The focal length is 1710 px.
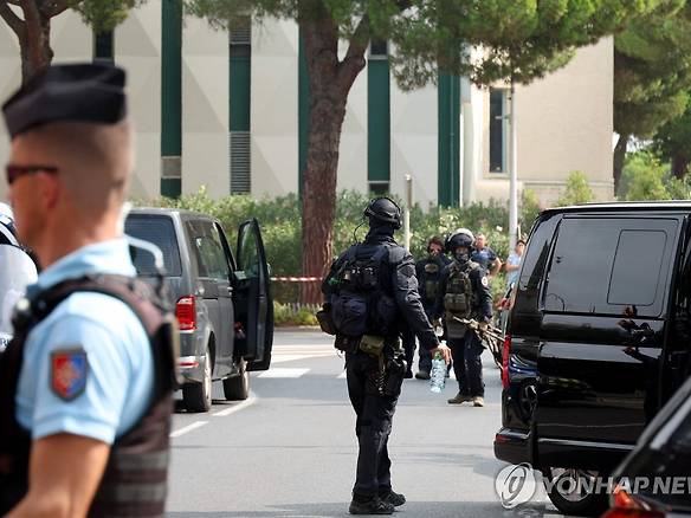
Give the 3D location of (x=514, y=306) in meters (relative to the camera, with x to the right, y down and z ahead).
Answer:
(0.94, 0.27, 9.50)

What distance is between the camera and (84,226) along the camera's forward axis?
314 centimetres

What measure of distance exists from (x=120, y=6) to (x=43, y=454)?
33.2 m

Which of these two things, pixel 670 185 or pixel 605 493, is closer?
pixel 605 493

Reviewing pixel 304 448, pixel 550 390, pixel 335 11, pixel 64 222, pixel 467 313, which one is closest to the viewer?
pixel 64 222

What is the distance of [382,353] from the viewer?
988cm

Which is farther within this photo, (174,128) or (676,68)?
(676,68)

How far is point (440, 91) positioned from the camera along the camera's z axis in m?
42.3

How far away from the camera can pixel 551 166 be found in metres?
54.7

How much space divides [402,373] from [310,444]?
12.9 ft

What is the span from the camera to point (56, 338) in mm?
3040

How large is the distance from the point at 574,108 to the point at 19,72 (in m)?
19.7

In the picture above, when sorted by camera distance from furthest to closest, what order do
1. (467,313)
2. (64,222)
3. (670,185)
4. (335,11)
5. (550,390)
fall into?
1. (670,185)
2. (335,11)
3. (467,313)
4. (550,390)
5. (64,222)

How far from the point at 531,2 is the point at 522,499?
22337mm

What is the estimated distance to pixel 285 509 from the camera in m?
10.2

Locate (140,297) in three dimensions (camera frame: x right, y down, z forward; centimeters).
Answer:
(-39, 7, 321)

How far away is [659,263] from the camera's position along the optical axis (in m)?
8.63

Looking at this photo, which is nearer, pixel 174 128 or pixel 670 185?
pixel 174 128

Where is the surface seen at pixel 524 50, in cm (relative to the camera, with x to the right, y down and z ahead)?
(351, -409, 3344)

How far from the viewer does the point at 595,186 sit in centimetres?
5442

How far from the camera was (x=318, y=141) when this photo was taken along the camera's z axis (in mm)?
33780

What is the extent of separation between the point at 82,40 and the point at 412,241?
10.3m

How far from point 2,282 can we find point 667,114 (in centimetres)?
5570
